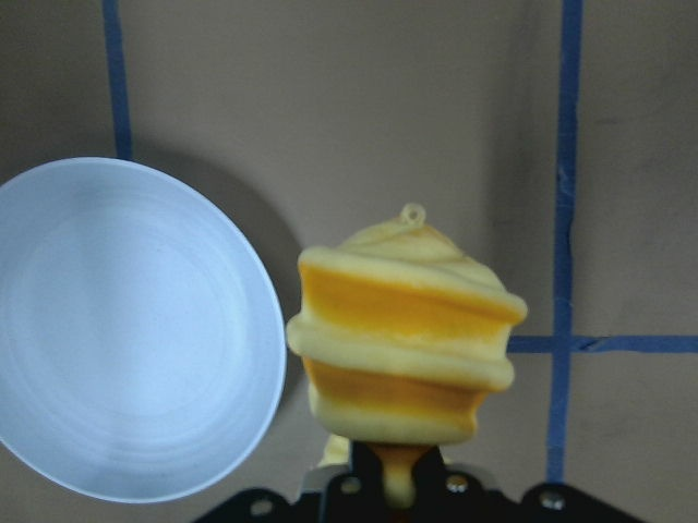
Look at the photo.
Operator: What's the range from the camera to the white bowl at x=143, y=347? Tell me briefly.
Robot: Somewhere near 31.2 centimetres.
